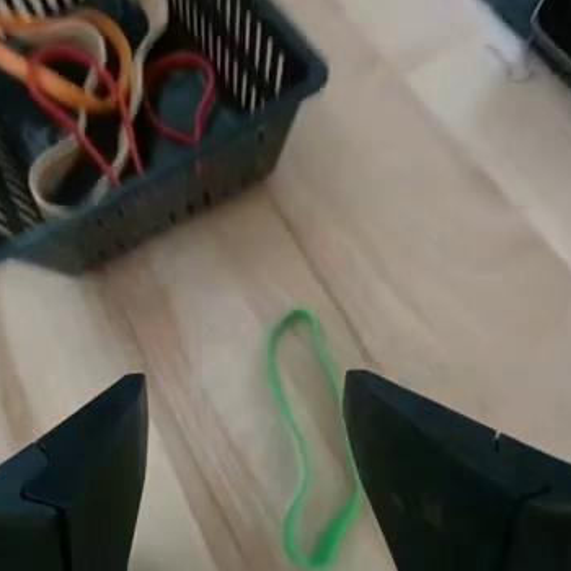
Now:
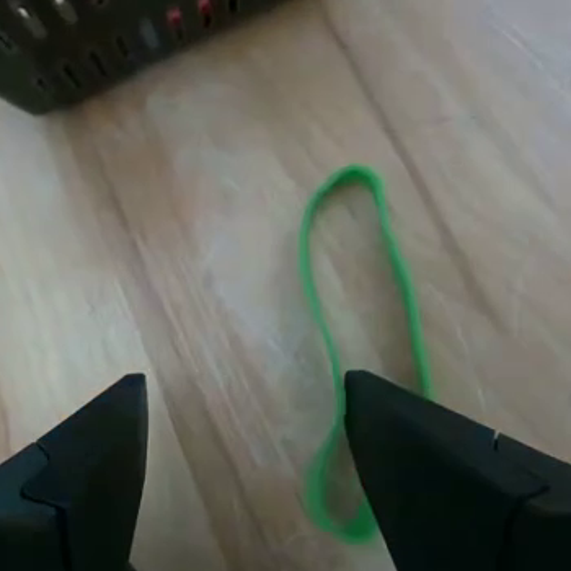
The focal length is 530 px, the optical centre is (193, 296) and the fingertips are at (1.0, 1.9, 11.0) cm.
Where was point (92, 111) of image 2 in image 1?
[112, 272]
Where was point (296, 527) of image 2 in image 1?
[275, 564]
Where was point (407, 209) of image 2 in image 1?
[337, 335]
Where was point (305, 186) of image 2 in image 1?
[267, 321]
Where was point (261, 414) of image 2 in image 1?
[246, 483]
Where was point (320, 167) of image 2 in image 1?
[275, 307]
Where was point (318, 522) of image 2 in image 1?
[292, 559]
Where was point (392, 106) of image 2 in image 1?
[321, 261]
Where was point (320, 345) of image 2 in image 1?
[287, 429]
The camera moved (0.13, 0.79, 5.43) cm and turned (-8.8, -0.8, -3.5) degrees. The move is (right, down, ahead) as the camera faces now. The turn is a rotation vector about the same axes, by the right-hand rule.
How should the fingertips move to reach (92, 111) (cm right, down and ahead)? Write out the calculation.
Same point in image 1: (112, 272)
Lens distortion: small
Without the rotation = (112, 272) rotated by (8.8, 0.8, 3.5) degrees = (122, 185)
Disparity in y = 185 − 111 = 74 px
Pixels from centre = 185 − 296 = -111 px
Depth = (focal length × move down − pixels from centre × move ahead) / disparity = (530 × 0.79 − (-111) × 5.43) / 74 = (418.7 − (-602.73)) / 74 = 1021.43 / 74 = 13.8 cm
Right of the camera = (x − centre x) × depth / focal length = (92 − 193) × 13.8 / 530 = -2.6 cm
Down from the camera = (y − centre y) × depth / focal length = (111 − 296) × 13.8 / 530 = -4.8 cm
From the fingertips = (right, down, depth) − fingertips = (-2.6, -4.8, 13.8) − (1.0, 1.9, 11.0) = (-3.6, -6.7, 2.8) cm
Is that point where the fingertips would close? no
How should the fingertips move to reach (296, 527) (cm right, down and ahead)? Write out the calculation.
Same point in image 1: (275, 564)
Lens distortion: small
Without the rotation = (275, 564) rotated by (8.8, 0.8, 3.5) degrees = (264, 473)
Disparity in y = 473 − 527 = -54 px
Pixels from centre = 473 − 296 = 177 px
Depth = (focal length × move down − pixels from centre × move ahead) / disparity = (530 × 0.79 − 177 × 5.43) / (-54) = (418.7 − 961.11) / (-54) = -542.41 / (-54) = 10.0 cm
Right of the camera = (x − centre x) × depth / focal length = (296 − 193) × 10.0 / 530 = 1.9 cm
Down from the camera = (y − centre y) × depth / focal length = (527 − 296) × 10.0 / 530 = 4.4 cm
From the fingertips = (right, down, depth) − fingertips = (1.9, 4.4, 10.0) − (1.0, 1.9, 11.0) = (0.9, 2.5, -1.0) cm
Is that point where the fingertips would close? no
